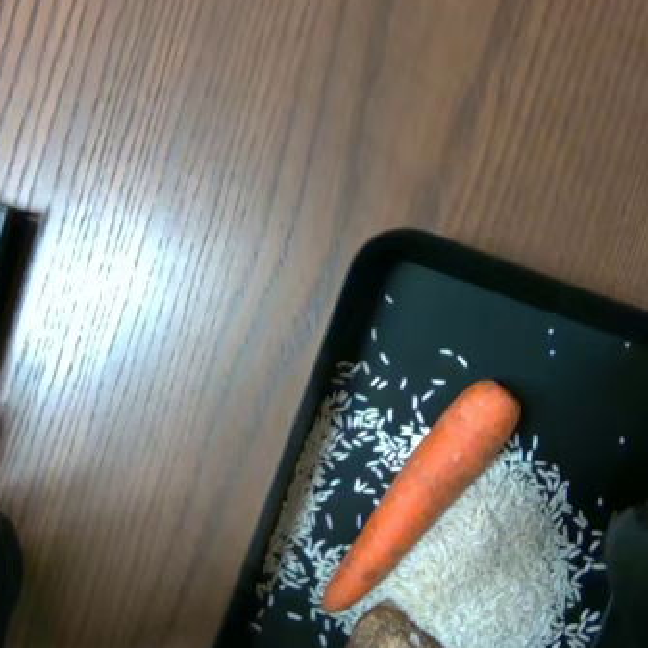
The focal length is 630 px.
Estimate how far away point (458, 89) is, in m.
0.303
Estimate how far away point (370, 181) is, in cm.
30.6
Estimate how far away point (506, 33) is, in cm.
30.2
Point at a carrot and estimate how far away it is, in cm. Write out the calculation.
Pixel: (456, 452)
Edge pixels: (338, 610), (503, 390)
Apparent size = √((503 − 338)² + (610 − 390)²) = 275 px
True size ≈ 13.2 cm
Depth = focal length × true size / apparent size = 630 × 13.2 / 275 = 30.2 cm
